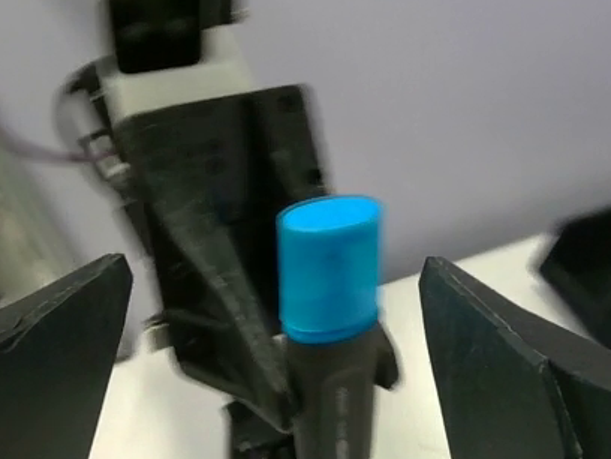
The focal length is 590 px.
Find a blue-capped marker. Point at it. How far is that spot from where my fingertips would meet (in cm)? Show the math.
Where the fingertips would meet: at (271, 271), depth ≈ 14.9 cm
Blue-capped marker: at (330, 236), depth ≈ 13.3 cm
Ahead = object depth − fingertip depth = 13.3 − 14.9 = -1.6 cm
Right of the fingertips ≈ 1.4 cm
Down from the fingertips ≈ -1.0 cm
Straight-line distance = √(ahead² + right² + down²) = √((-1.6)² + 1.4² + (-1.0)²) = 2.3 cm
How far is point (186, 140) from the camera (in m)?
0.220
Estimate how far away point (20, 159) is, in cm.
72.2
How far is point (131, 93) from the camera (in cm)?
23.4
